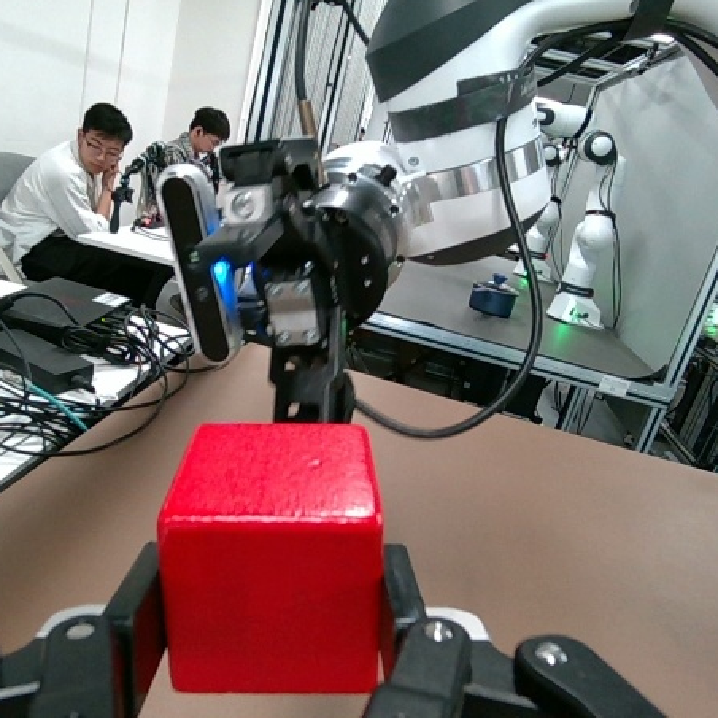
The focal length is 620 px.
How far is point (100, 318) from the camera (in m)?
1.19
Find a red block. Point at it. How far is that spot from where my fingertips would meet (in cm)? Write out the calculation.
Where the fingertips would meet: pixel (274, 576), depth ≈ 16.4 cm
Red block: pixel (270, 552), depth ≈ 13.1 cm
Forward = object depth - fingertip depth = 13.1 - 16.4 = -3.3 cm
Right of the fingertips ≈ 0.1 cm
Down from the fingertips ≈ -1.8 cm
Straight-line distance = √(forward² + right² + down²) = √((-3.3)² + 0.1² + (-1.8)²) = 3.8 cm
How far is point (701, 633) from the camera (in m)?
0.74
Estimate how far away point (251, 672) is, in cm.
13.8
